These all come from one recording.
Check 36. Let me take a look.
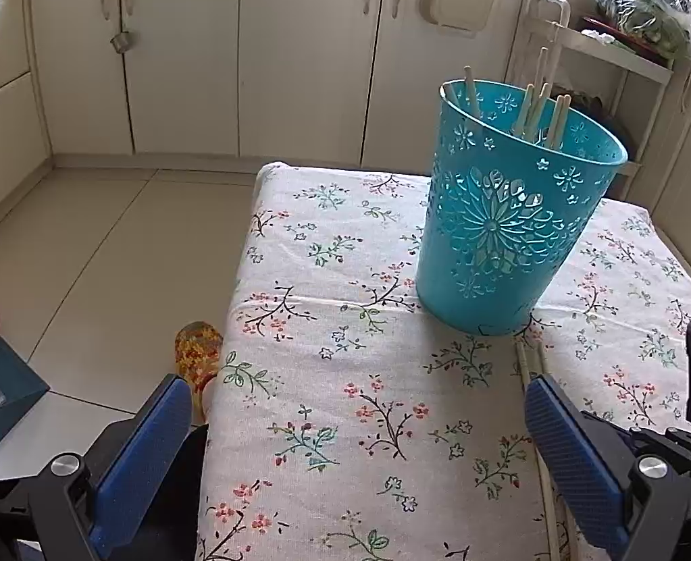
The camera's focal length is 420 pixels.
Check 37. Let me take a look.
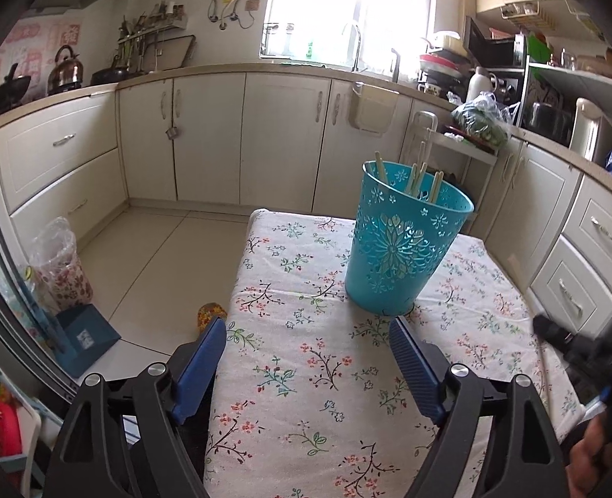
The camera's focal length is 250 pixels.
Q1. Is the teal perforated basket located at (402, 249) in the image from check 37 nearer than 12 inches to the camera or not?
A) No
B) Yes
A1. B)

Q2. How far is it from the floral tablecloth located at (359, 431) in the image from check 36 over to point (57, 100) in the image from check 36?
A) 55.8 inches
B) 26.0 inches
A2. A)

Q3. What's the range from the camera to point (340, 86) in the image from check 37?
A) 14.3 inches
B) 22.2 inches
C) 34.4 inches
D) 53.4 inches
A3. C)

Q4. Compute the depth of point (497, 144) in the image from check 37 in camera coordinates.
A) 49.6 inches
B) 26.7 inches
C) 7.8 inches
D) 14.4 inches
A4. B)

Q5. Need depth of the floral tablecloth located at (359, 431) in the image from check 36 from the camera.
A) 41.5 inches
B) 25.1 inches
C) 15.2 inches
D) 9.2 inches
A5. D)

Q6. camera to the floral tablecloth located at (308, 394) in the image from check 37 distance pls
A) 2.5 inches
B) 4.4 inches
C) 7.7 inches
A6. C)

